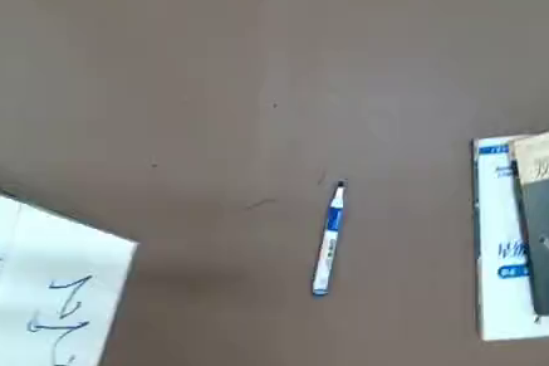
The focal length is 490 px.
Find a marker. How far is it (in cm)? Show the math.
Position in the image: (336, 206)
Endpoints: (319, 294), (340, 182)
Apparent span = sqrt((340 - 319)^2 + (294 - 182)^2) = 114 px
Actual span: about 13.4 cm
Depth = focal length * actual span / apparent span = 490 * 13.4 / 114 = 57.6 cm
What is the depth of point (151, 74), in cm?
55.0
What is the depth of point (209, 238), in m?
0.574
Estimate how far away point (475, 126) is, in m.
0.557
